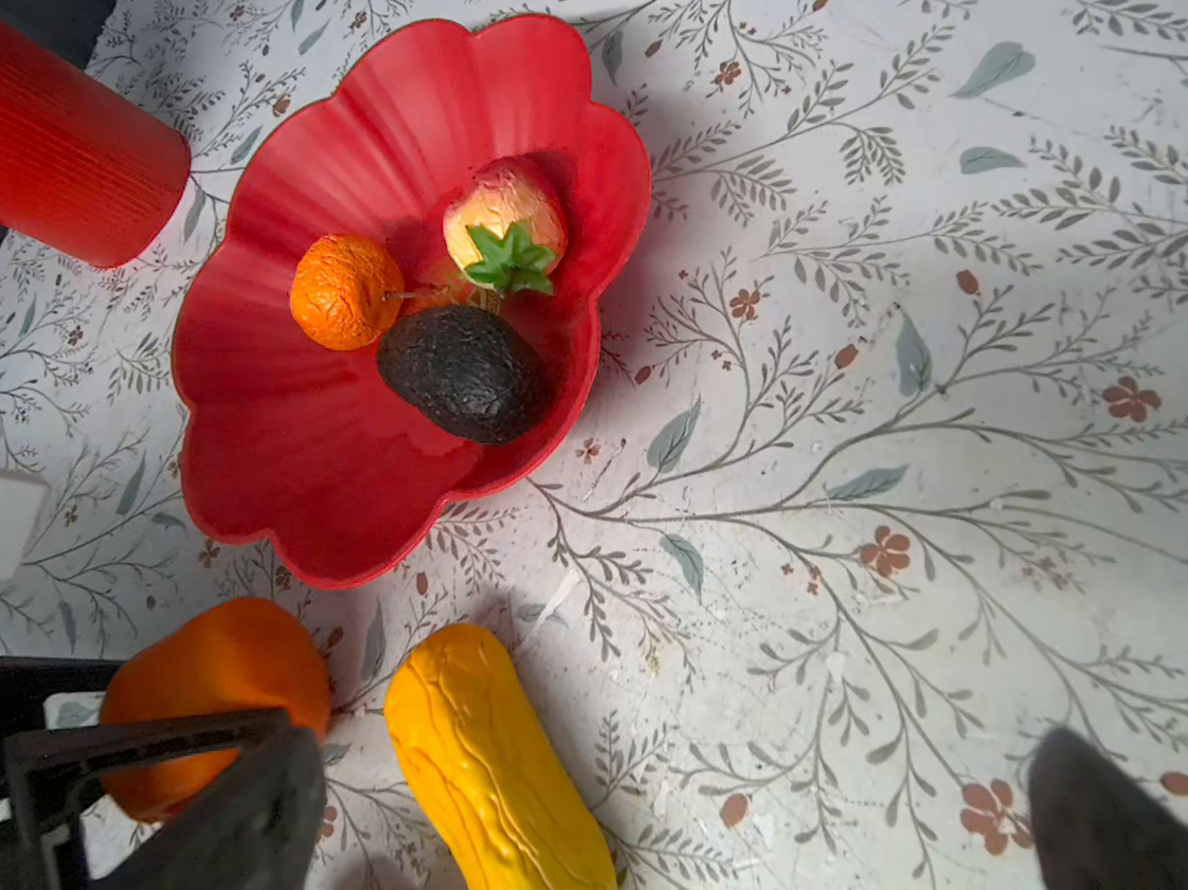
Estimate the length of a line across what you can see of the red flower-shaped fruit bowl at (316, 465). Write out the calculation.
Real span ≈ 24.2 cm
Edge pixels: (286, 564), (539, 16)
Span in pixels = √((539 − 286)² + (564 − 16)²) = 604 px
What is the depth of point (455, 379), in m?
0.273
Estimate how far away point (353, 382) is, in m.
0.363
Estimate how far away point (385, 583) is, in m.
0.319
